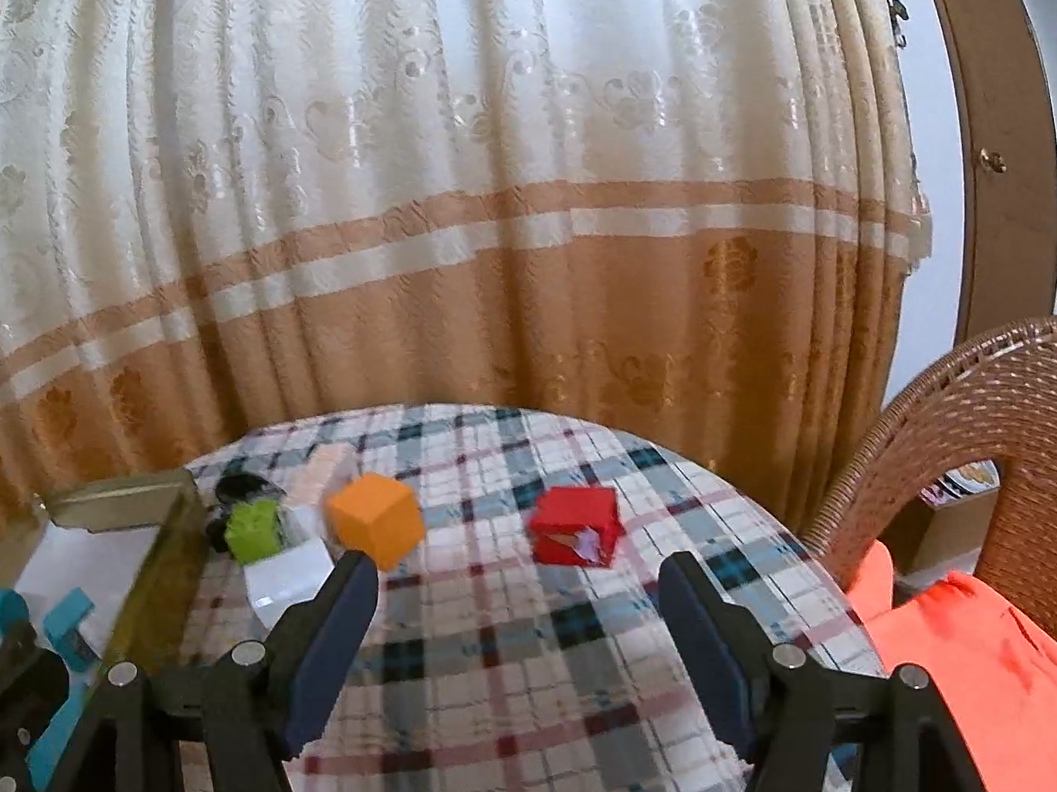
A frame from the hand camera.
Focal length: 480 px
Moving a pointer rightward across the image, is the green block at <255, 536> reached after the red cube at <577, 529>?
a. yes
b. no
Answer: b. no
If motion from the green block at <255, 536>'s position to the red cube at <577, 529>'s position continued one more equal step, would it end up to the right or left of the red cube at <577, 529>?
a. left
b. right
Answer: b. right
